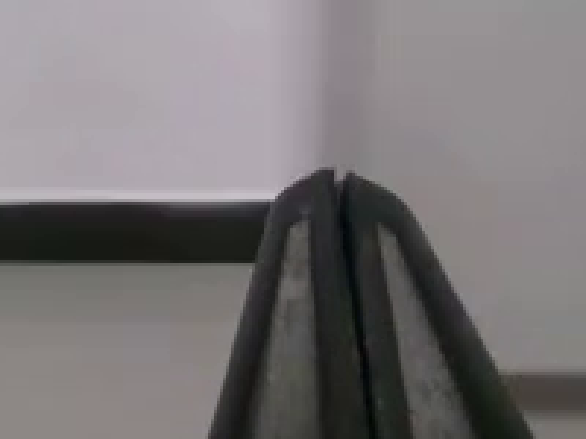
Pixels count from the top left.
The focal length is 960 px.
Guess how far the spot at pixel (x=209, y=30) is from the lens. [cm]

71 centimeters

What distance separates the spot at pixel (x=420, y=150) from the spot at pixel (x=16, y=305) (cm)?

42 centimeters

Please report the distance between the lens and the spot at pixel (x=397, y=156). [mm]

489 millimeters

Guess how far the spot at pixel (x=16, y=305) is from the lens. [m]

0.77 meters

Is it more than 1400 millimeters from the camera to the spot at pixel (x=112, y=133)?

no

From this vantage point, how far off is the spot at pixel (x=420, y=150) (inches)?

19 inches

